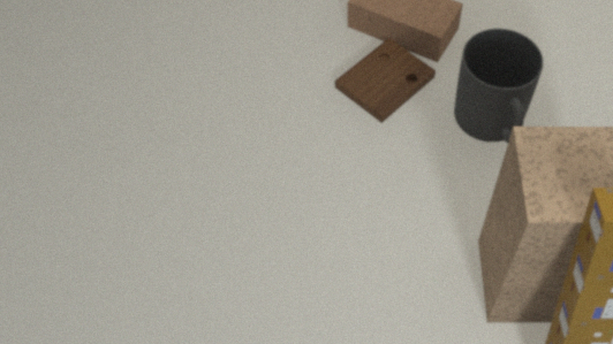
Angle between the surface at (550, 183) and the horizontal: 0°
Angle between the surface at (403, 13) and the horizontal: 0°
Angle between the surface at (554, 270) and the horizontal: 90°
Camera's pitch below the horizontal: 58°
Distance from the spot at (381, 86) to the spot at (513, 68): 16 cm
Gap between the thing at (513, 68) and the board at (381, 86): 4 cm
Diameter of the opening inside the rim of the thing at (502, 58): 8 cm
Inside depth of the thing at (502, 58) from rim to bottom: 10 cm
